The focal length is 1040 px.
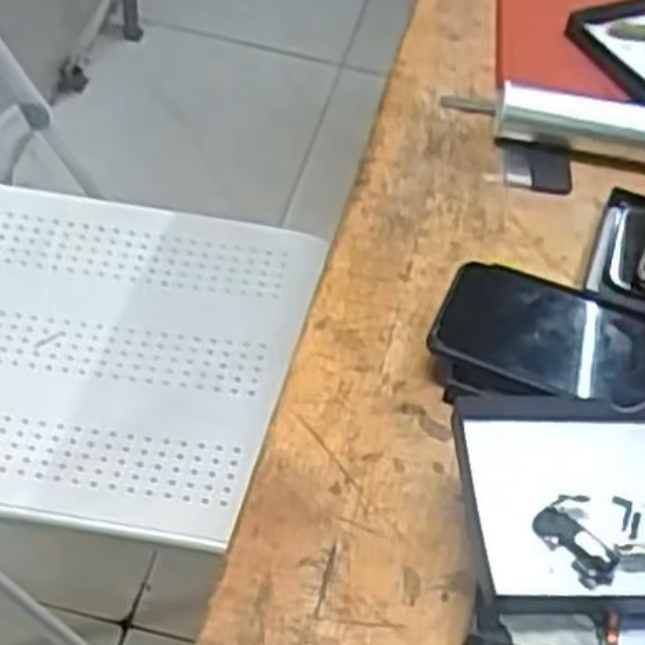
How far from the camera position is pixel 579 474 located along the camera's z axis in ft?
1.486

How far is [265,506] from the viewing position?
1.540ft

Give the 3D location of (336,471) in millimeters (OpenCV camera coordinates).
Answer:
(7, 71, 489)

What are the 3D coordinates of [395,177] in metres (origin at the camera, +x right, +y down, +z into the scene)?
(0.043, -0.082, 0.630)

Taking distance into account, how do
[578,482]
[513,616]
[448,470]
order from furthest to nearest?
[448,470], [578,482], [513,616]

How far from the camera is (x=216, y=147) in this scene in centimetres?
168.2

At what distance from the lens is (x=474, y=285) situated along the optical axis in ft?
1.833

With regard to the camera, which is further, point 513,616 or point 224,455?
point 224,455

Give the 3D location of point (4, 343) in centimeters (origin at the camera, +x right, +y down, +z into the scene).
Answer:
(-26.5, 1.9, 88.2)

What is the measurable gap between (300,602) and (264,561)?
2.5 centimetres

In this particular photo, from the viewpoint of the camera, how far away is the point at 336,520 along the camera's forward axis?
47.0 cm

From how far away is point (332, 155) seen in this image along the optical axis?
1.753m

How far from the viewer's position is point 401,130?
0.658 metres

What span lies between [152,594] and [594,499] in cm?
79.6

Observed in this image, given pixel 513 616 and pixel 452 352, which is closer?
pixel 513 616

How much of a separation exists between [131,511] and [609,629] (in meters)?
0.452

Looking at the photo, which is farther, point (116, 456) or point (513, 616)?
point (116, 456)

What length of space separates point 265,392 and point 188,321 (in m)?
0.105

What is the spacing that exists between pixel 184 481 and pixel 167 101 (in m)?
0.990

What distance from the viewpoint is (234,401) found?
0.856 metres

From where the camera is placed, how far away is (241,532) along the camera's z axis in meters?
0.460

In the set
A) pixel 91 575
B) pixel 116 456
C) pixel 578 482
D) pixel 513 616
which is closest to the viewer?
pixel 513 616

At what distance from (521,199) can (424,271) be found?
3.54 inches
